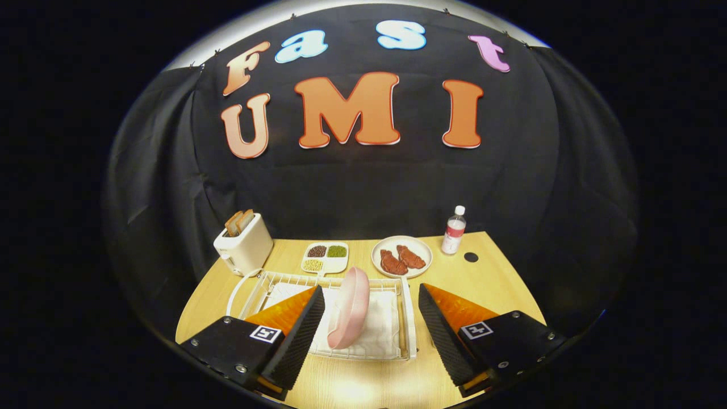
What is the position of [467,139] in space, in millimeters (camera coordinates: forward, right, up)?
(539, 348, 291)

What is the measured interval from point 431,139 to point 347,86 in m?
0.35

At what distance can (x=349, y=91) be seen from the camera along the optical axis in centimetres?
47.8

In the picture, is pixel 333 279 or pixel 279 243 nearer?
pixel 333 279

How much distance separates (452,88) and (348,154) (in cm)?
46.1

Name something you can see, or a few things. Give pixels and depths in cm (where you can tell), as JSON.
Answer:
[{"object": "small bottle", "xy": [454, 230], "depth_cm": 51.4}, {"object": "toaster", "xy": [245, 245], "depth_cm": 46.3}, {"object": "wooden table", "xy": [488, 284], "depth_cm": 42.2}, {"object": "white wire dish rack", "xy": [410, 318]}, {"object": "pink plate", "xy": [349, 307]}, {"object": "white cloth", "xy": [381, 329], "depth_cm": 33.2}]

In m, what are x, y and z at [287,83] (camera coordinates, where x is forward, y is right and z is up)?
(0.452, -0.285, 0.516)

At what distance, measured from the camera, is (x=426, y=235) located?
75.2 centimetres

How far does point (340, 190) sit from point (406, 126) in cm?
34.6

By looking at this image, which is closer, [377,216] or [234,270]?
[234,270]

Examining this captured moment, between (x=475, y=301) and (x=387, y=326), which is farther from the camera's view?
(x=475, y=301)

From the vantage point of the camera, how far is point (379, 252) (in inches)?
23.46

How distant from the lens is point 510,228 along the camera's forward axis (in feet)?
2.28

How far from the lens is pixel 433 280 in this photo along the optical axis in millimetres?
473

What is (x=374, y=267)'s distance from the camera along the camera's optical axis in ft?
1.78

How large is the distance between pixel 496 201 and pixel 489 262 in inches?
12.44

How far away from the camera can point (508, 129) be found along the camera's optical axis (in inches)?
19.22

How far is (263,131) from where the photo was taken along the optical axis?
55.2cm
